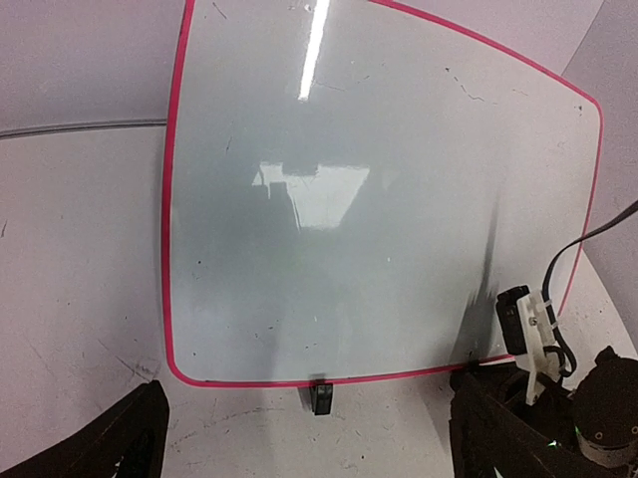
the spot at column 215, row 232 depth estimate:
8.6 in.
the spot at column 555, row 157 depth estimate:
10.0 in.
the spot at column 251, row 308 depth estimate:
9.5 in.
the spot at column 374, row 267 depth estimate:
9.9 in.
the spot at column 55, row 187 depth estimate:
13.9 in.
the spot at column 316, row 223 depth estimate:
9.1 in.
